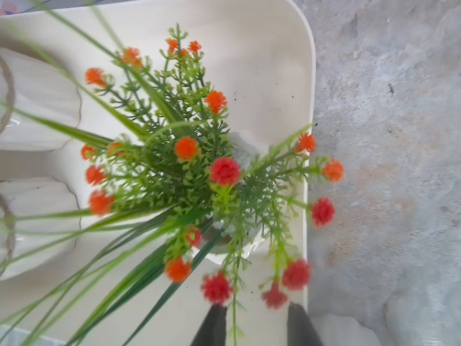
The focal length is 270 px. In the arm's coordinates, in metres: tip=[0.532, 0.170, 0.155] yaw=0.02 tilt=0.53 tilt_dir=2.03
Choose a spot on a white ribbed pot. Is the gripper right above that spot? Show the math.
White ribbed pot: pixel (25, 82)
Where the gripper would land: (302, 231)
Gap right in the picture ≈ -0.246 m
Gap up in the picture ≈ 0.122 m
Picture right, in the arm's axes = (cos(yaw), sin(yaw)) = (cos(0.02), sin(0.02)) = (1.000, 0.020)
Picture up, in the arm's axes = (-sin(yaw), cos(yaw)) = (-0.020, 1.000)
Move = gap right × picture right + gap up × picture up = -0.246 × (1.000, 0.020) + 0.122 × (-0.020, 1.000) = (-0.248, 0.117) m
Goal = tip + move = (0.532, 0.170) + (-0.248, 0.117) = (0.284, 0.287) m
Length of the move = √((-0.248)² + 0.117²) = 0.274 m
Lined up (within 0.02 m)? 0.274 ≥ 0.02, so no
